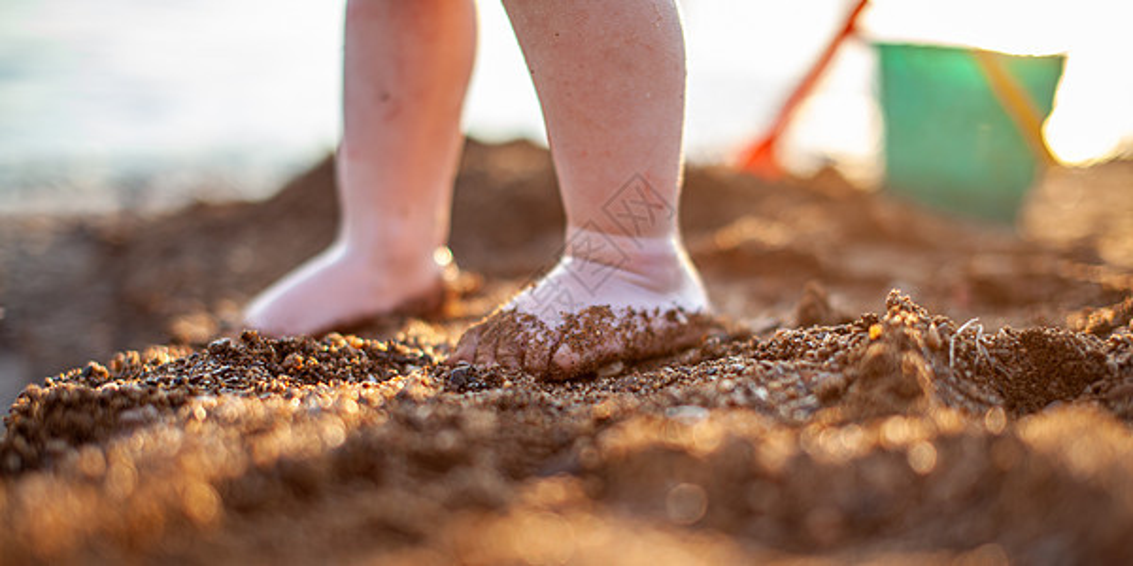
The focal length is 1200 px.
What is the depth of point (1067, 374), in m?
0.492
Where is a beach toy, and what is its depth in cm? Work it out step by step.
Position in the image: (965, 125)
Edge pixels: (875, 44), (1035, 178)
Size in pixels = √((1035 - 875)² + (178 - 44)²) = 209 px
Real size ≈ 18.0 cm
Depth = focal length × real size / size in pixels = 1200 × 18.0 / 209 = 103.3 cm
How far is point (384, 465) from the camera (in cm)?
42.7
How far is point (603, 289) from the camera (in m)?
0.572
